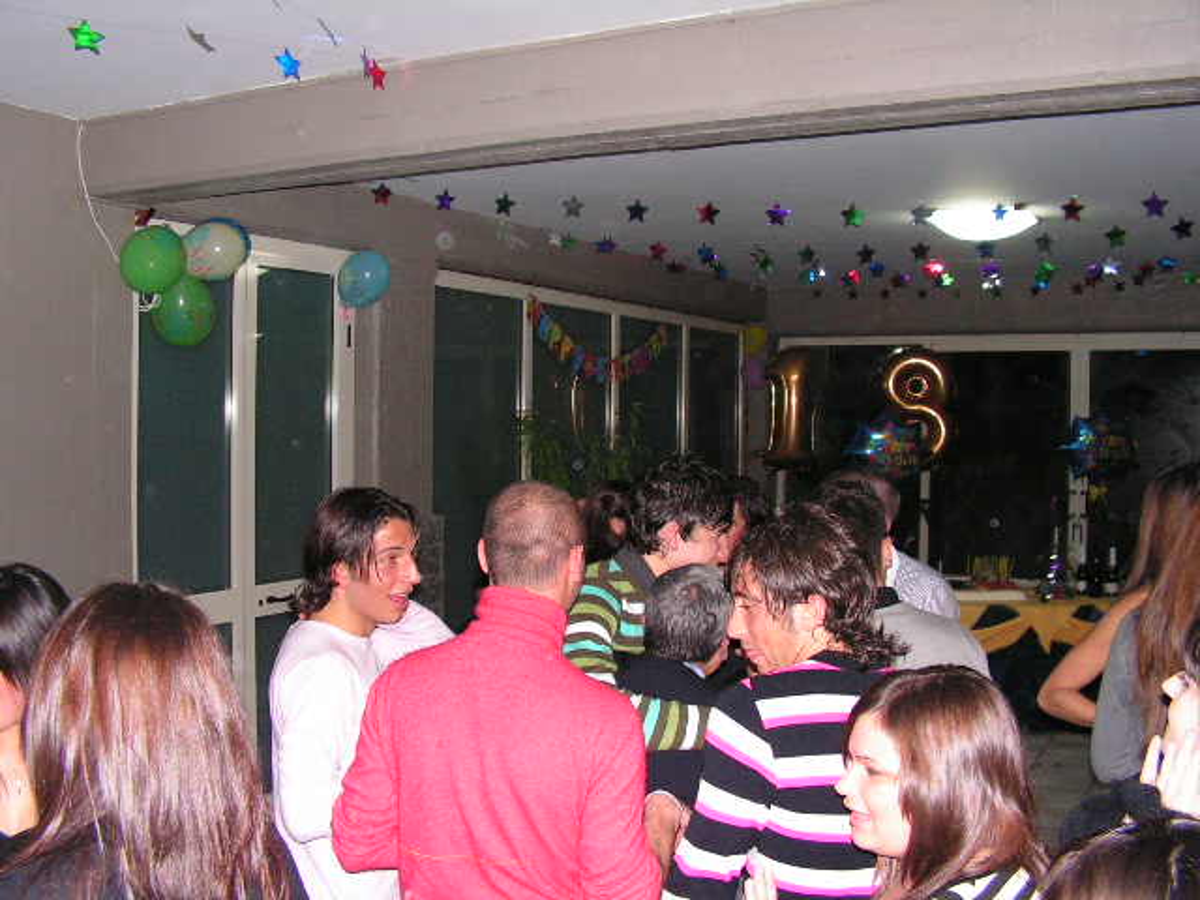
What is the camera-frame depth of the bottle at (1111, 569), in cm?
740.0
